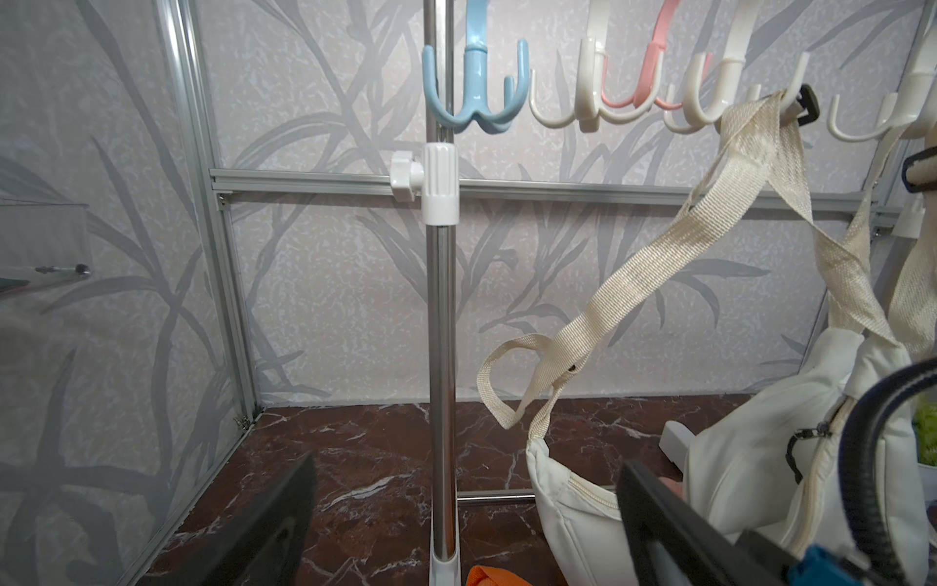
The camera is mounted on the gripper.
Question: Which direction, left or right, do you sweep the pink hook at column 659, row 39 to get it closer to the gripper, as the camera sees it?
Answer: Left

Question: If the pink hook at column 659, row 39 were spun around to face directly toward the blue hook at column 496, row 123, which side of the picture would it be facing, left or right?
Answer: Left

